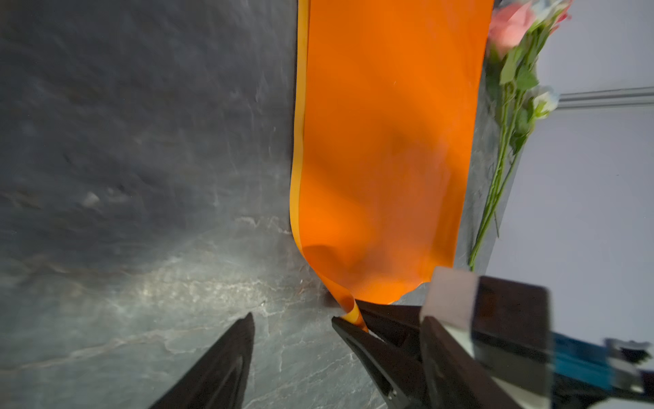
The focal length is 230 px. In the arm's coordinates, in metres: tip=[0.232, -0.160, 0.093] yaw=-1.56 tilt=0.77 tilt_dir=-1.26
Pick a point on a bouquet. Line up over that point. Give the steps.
Bouquet: pixel (525, 21)
Where the gripper would land: (244, 259)
Offset right in the picture: about 0.348 m
Offset up in the picture: about 0.203 m
Picture right, in the arm's axes = (cos(yaw), sin(yaw)) = (cos(-1.56), sin(-1.56)) = (0.011, -1.000)
Picture up, in the arm's axes = (-sin(yaw), cos(yaw)) = (1.000, 0.011)
Move = offset right * picture right + offset up * picture up = 0.348 * (0.011, -1.000) + 0.203 * (1.000, 0.011) = (0.207, -0.346) m
Goal = tip + move = (0.232, -0.160) + (0.207, -0.346) = (0.439, -0.506) m
Length of the move = sqrt(0.207^2 + (-0.346)^2) = 0.403 m
Lined up before moving (within 0.02 m)? 0.403 >= 0.02, so no
